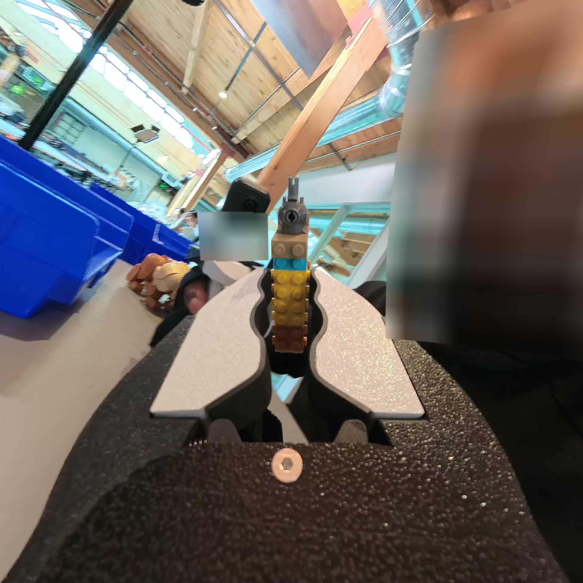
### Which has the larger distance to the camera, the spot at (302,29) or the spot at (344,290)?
the spot at (302,29)

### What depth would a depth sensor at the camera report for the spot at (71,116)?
~4892 millimetres

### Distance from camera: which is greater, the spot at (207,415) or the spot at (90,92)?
the spot at (90,92)

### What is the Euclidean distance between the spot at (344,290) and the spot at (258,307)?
~38 millimetres

